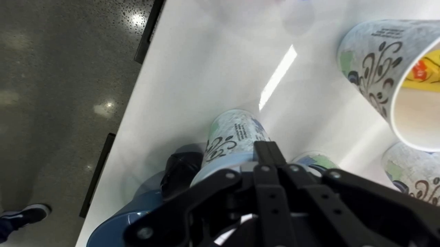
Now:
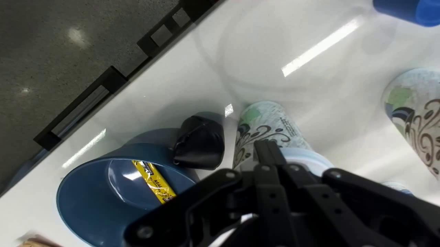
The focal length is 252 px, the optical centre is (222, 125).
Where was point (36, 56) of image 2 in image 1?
[78, 139]
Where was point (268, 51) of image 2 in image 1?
[206, 74]
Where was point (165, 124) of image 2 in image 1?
[155, 169]
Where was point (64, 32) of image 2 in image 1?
[91, 111]
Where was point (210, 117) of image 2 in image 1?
[186, 149]
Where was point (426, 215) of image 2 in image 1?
on the gripper
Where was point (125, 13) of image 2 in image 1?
[130, 74]
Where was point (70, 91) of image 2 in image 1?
hidden
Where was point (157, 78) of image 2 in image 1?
[128, 135]
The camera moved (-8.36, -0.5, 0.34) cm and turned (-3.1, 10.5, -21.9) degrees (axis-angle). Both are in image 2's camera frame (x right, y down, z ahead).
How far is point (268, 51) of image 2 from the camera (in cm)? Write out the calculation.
In image 1: (206, 74)
Lens distortion: small
With the camera's turn undone = (206, 74) rotated by (3.1, -10.5, 21.9) degrees = (183, 47)
Shift in x = 183 − 268 = -85 px
Pixels from centre = 183 − 222 = -39 px
Depth = (focal length × move right − pixels from centre × move ahead) / shift = (252 × (-8.36) − (-39) × 0.34) / (-85) = (-2106.72 − (-13.26)) / (-85) = -2093.46 / (-85) = 24.6 cm
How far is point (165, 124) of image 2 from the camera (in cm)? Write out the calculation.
In image 1: (155, 169)
Lens distortion: small
With the camera's turn undone = (155, 169) rotated by (3.1, -10.5, 21.9) degrees = (94, 119)
Shift in x = 94 − 165 = -71 px
Pixels from centre = 94 − 222 = -128 px
Depth = (focal length × move right − pixels from centre × move ahead) / shift = (252 × (-8.36) − (-128) × 0.34) / (-71) = (-2106.72 − (-43.52)) / (-71) = -2063.2 / (-71) = 29.1 cm
